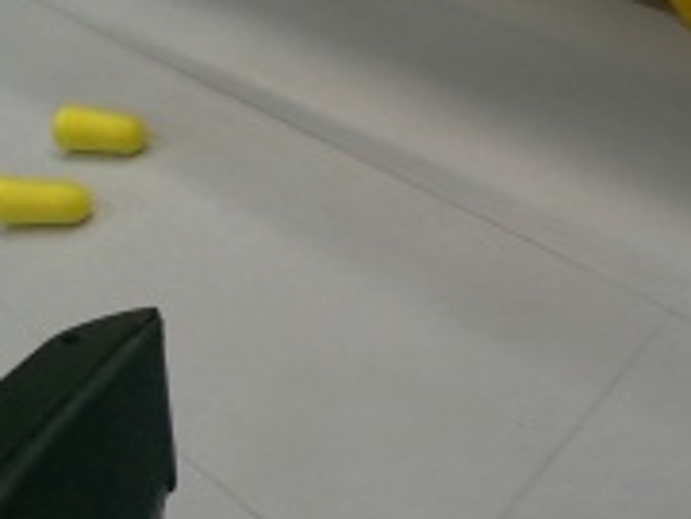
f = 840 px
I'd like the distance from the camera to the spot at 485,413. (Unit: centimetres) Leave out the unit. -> 17.2
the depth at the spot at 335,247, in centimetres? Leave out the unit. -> 21.3
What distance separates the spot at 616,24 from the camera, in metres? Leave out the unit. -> 0.266
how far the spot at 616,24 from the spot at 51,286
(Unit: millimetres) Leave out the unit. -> 187
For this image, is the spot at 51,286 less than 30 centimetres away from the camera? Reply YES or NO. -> YES
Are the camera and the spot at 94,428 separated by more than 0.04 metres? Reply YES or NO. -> YES
